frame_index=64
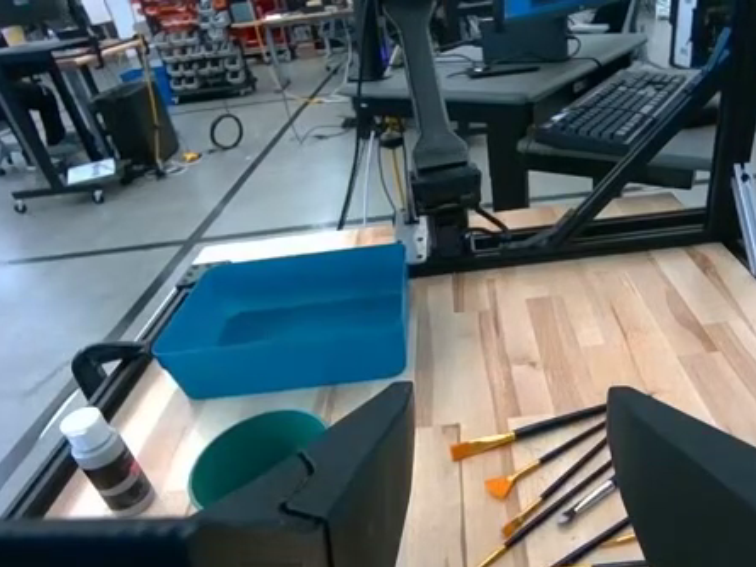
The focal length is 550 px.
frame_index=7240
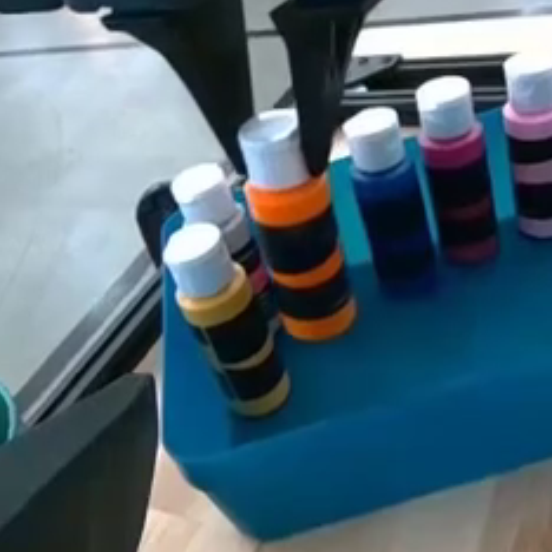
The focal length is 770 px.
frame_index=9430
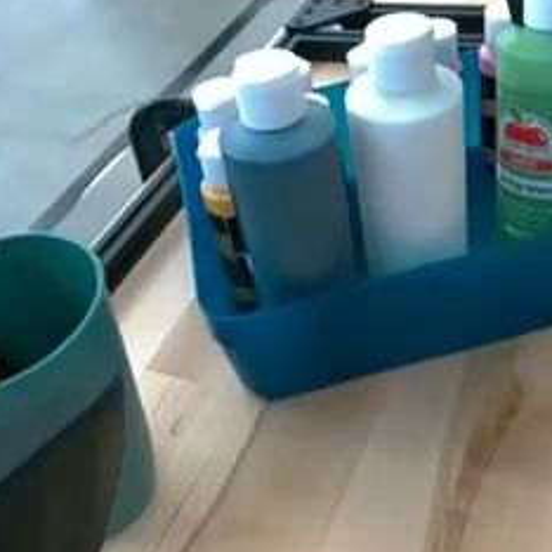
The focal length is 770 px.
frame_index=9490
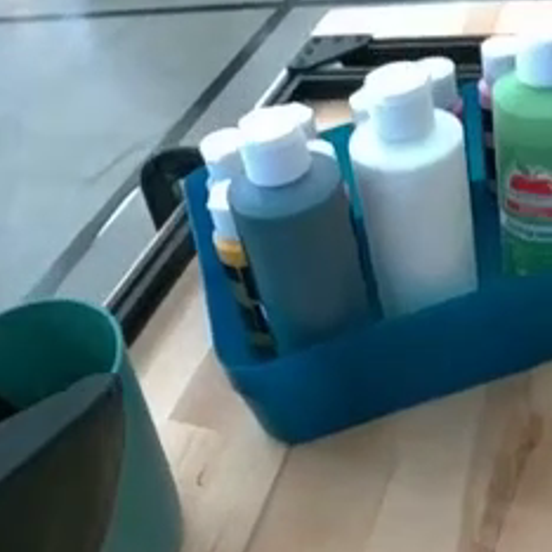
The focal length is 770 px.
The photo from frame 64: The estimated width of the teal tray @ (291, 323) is 10.7 inches.
